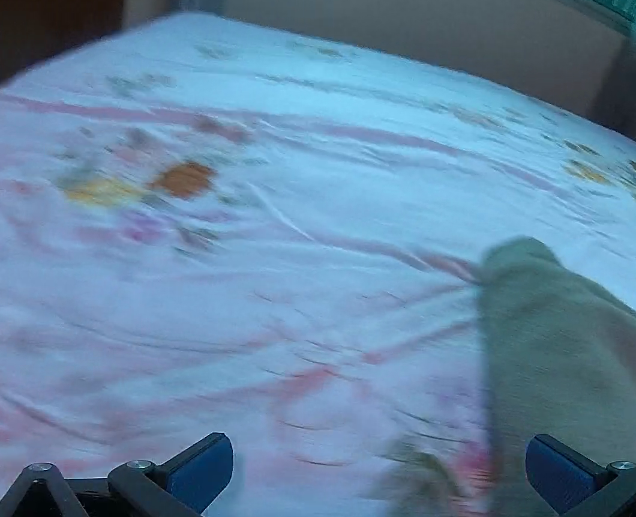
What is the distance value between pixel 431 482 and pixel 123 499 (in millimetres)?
131

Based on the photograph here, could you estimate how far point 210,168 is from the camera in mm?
382

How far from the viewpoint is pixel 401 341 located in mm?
237

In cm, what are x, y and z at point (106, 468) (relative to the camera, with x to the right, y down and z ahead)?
(-8.8, 7.9, 15.2)

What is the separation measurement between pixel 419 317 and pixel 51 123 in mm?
434

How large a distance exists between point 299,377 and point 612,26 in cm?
193.3

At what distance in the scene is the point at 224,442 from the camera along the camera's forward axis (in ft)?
0.418

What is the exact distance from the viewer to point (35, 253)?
0.254m

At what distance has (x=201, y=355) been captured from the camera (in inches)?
8.25

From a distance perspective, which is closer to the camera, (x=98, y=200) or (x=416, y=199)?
(x=98, y=200)

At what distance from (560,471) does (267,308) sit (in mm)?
177

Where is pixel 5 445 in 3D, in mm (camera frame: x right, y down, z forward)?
(-140, 72, 149)

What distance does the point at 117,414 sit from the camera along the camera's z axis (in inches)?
6.87

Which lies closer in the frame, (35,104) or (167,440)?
(167,440)

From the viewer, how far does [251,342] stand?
8.74 inches

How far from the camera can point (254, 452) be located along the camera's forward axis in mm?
169

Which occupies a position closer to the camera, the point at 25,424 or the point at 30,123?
the point at 25,424

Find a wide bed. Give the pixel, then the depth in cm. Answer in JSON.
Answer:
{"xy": [201, 287], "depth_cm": 25.1}
